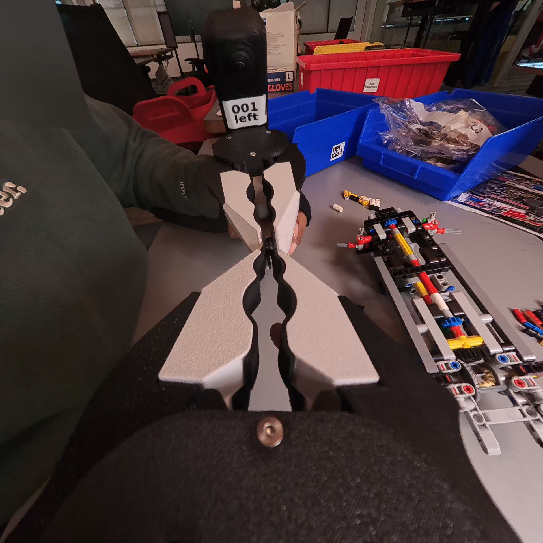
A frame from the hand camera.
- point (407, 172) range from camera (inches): 15.9
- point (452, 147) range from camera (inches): 14.5
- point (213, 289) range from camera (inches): 3.8
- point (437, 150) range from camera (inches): 14.8
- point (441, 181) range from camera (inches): 14.2
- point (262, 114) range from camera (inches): 8.6
